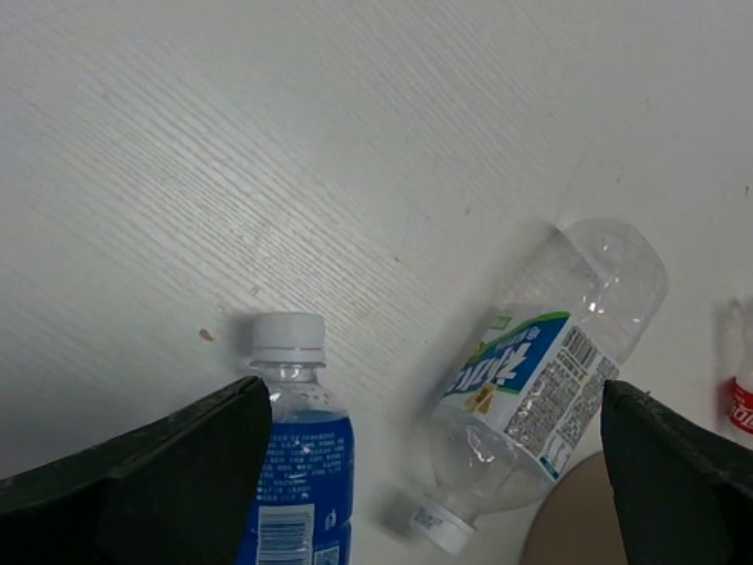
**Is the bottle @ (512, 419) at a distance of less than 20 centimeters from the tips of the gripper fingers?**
Yes.

